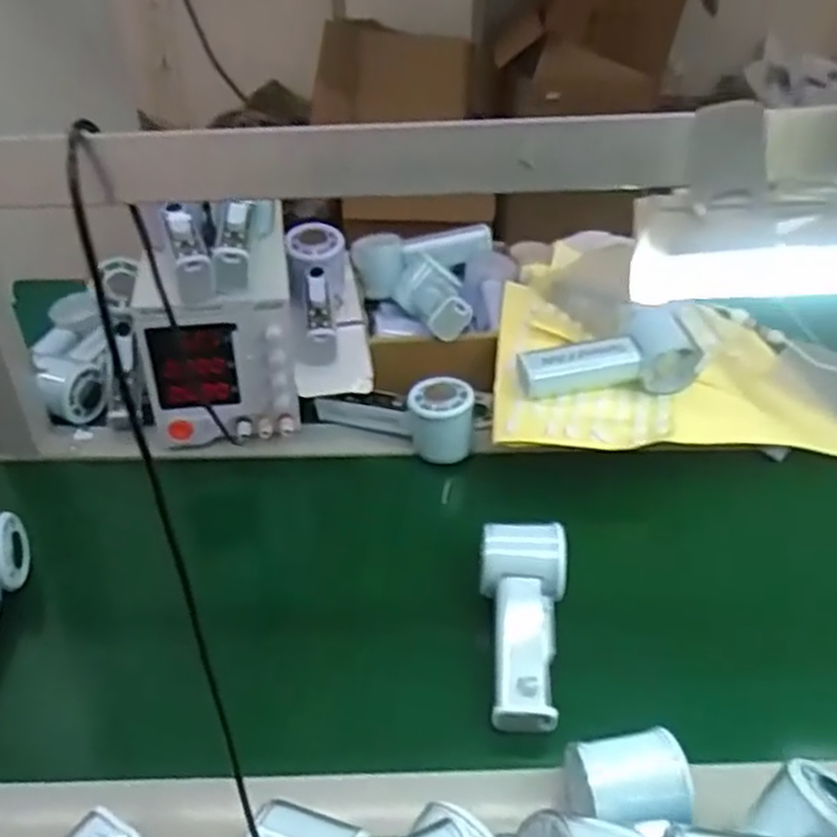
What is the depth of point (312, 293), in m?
0.745
